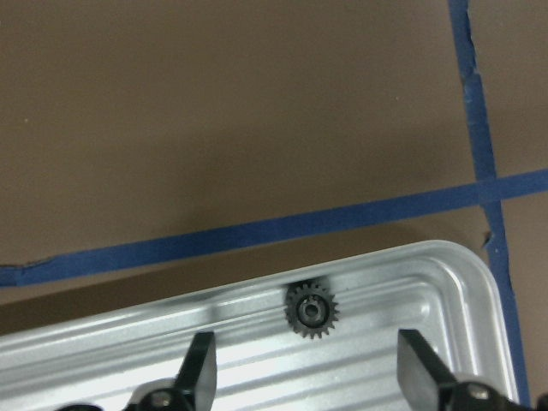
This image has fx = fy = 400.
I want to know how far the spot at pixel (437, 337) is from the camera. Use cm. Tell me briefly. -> The camera is 17.3cm from the spot at pixel (437, 337).
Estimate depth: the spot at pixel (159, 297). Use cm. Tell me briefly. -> I'd say 16.3cm.
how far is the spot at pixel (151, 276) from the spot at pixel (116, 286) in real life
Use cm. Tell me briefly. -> approx 1.4cm
